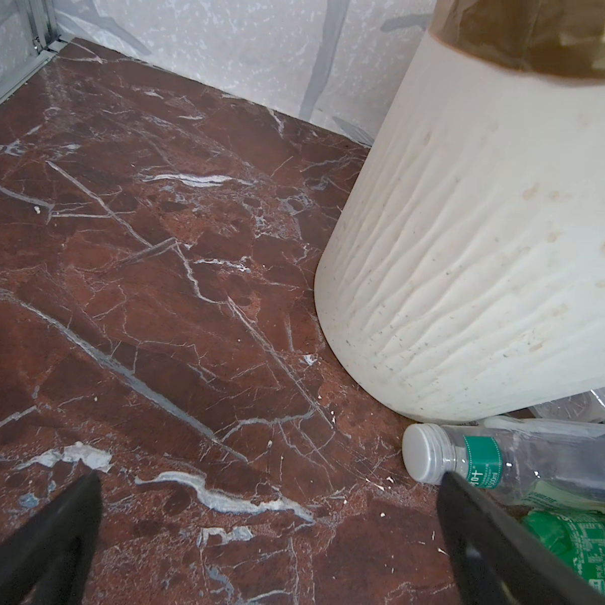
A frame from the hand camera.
Question: Would a rightward swipe starting at the white cap at x=426, y=444, as seen by the camera, head toward the plastic bottle at x=543, y=463?
Answer: Yes

Question: If the white cap at x=426, y=444 is the target, which direction of camera turn would correct the aim, left or right?
Answer: Right

Question: Moving sideways at a steady speed, the plastic bottle at x=543, y=463 would exit the picture quickest by heading which way, left or right?
Answer: Right

